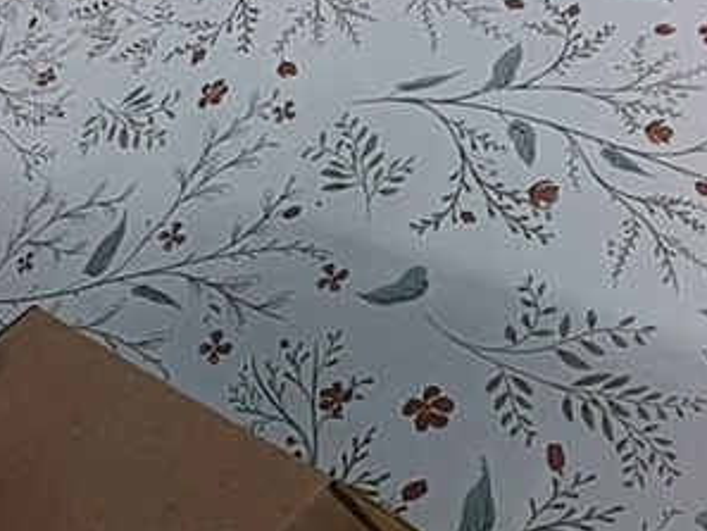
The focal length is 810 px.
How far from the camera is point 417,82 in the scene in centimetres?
35.1

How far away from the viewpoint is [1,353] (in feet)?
0.624

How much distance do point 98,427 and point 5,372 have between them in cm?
3.8

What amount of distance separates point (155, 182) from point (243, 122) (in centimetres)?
5.0

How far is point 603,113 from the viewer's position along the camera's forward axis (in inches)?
12.34

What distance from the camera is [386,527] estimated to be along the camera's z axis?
0.462ft

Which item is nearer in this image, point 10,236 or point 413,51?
point 413,51

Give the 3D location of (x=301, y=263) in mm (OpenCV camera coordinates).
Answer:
(-21, -1, 327)

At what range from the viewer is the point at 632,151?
0.988ft

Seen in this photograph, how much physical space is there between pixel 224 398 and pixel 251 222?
0.079 m

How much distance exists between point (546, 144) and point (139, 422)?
21.0 centimetres

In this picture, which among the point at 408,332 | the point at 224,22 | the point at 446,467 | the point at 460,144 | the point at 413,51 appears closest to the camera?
the point at 446,467

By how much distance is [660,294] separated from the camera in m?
0.272

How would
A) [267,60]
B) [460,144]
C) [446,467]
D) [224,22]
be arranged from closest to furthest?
[446,467] → [460,144] → [267,60] → [224,22]

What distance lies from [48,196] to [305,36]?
0.502 ft

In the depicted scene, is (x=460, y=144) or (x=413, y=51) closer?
(x=460, y=144)

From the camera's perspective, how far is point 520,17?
0.350 m

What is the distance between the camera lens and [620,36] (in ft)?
1.078

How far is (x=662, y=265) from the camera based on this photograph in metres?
0.276

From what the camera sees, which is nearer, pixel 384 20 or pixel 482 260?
pixel 482 260

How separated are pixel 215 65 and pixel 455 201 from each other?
157mm

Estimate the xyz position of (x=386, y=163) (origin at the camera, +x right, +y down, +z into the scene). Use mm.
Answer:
(14, -43, 336)

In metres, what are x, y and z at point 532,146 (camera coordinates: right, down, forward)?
(0.071, -0.048, 0.317)
